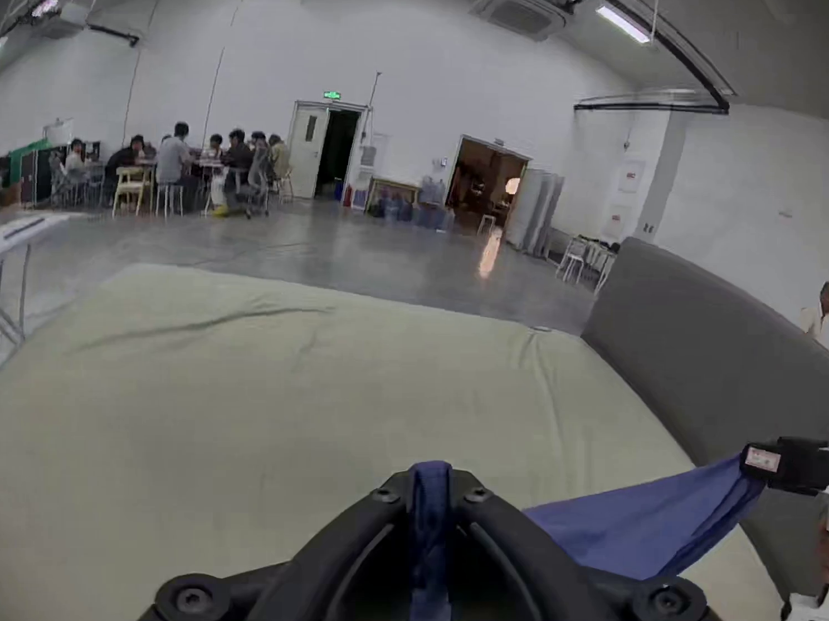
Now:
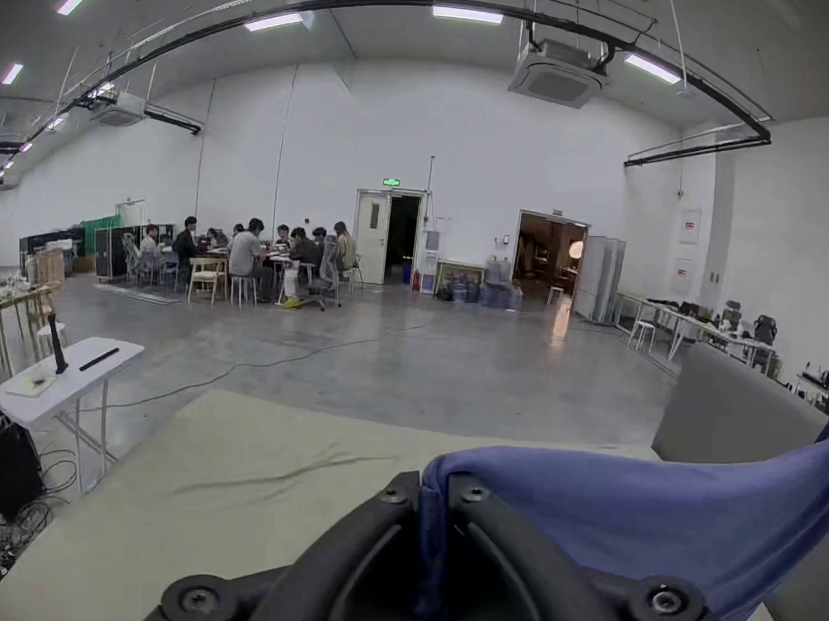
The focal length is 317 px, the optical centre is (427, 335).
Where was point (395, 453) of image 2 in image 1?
[324, 308]
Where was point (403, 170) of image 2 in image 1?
[344, 83]
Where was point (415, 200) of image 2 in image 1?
[355, 115]
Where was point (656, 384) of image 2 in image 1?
[582, 310]
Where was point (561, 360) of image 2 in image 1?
[490, 278]
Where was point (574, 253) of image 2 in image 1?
[510, 189]
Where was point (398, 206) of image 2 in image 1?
[335, 122]
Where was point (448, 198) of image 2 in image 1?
[389, 116]
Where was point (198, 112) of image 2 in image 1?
[139, 22]
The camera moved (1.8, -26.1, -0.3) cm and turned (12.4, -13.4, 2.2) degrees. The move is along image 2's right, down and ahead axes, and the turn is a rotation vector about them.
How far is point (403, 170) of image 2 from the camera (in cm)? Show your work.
In image 1: (344, 83)
Lens distortion: too large to triangulate
Depth ≈ 612.1 cm
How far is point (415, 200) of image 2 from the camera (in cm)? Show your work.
In image 1: (355, 115)
Lens distortion: too large to triangulate
Depth ≈ 653.1 cm
